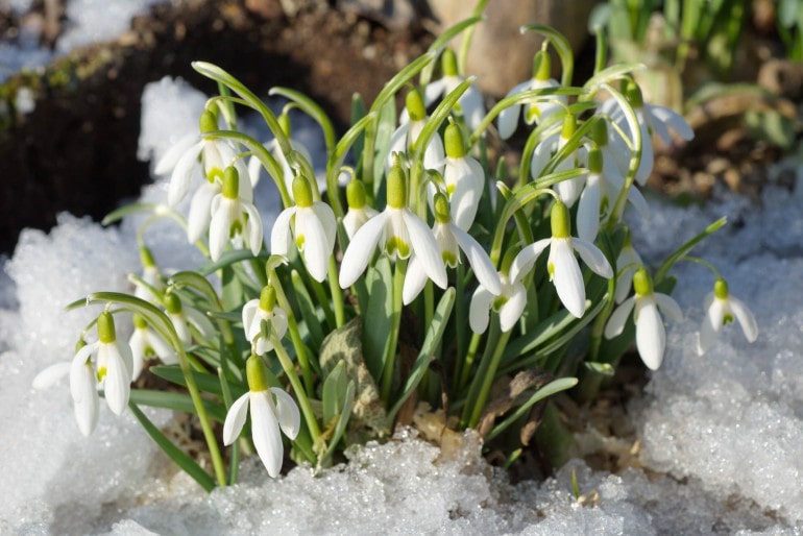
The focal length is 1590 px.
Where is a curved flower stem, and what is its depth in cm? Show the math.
Position in the image: (393, 331)
Endpoints: (386, 404), (402, 259)
Apparent size = sqrt((402 - 386)^2 + (404 - 259)^2) = 146 px
Real size ≈ 4.0 cm
Distance = focal length * real size / apparent size = 1590 * 4.0 / 146 = 43.6 cm
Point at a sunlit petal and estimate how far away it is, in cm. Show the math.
Position in the image: (236, 419)
Endpoints: (225, 444), (245, 393)
Apparent size = sqrt((245 - 225)^2 + (444 - 393)^2) = 55 px
Real size ≈ 1.4 cm
Distance = focal length * real size / apparent size = 1590 * 1.4 / 55 = 40.5 cm
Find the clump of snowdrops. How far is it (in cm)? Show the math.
Position in the image: (394, 268)
Endpoints: (40, 378), (723, 221)
Apparent size = sqrt((723 - 40)^2 + (378 - 221)^2) = 701 px
Real size ≈ 19.2 cm
Distance = focal length * real size / apparent size = 1590 * 19.2 / 701 = 43.5 cm
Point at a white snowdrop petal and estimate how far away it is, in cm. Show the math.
Position in the image: (266, 433)
Endpoints: (258, 392), (274, 478)
Apparent size = sqrt((274 - 258)^2 + (478 - 392)^2) = 87 px
Real size ≈ 2.1 cm
Distance = focal length * real size / apparent size = 1590 * 2.1 / 87 = 38.4 cm
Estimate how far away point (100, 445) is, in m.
0.475
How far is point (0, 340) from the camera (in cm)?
54.1
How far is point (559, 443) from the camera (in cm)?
48.2
